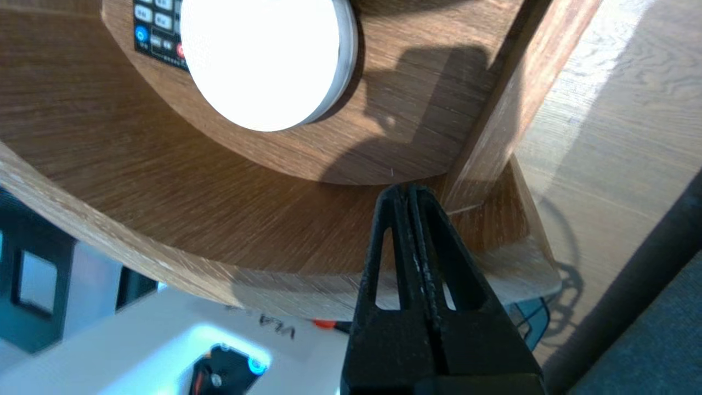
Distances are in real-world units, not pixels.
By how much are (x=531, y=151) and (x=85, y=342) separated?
2.180ft

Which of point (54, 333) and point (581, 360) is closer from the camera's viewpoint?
point (54, 333)

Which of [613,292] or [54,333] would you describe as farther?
[613,292]

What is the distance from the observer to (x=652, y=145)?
22.13 inches

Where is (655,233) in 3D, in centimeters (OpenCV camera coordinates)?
(53.0, 6.0, 60.8)

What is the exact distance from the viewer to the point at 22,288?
1.118 ft

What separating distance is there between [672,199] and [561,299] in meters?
0.261

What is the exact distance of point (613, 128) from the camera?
0.572 m

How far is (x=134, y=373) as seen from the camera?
7.84 inches

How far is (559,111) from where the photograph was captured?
1.911ft

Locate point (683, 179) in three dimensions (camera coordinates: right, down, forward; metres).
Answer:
(0.538, -0.031, 0.565)

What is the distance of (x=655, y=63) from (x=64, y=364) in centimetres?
73.6

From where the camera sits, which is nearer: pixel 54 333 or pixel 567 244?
pixel 54 333

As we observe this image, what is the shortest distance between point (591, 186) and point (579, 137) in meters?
0.092

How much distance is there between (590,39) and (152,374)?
2.206 feet

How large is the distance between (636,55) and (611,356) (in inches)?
19.20

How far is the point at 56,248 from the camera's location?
31.0 centimetres

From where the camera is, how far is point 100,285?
0.300 metres

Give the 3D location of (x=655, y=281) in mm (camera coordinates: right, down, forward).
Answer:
(551, 150, 633)

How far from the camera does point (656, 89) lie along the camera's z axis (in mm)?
522

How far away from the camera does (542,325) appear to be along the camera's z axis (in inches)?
19.81
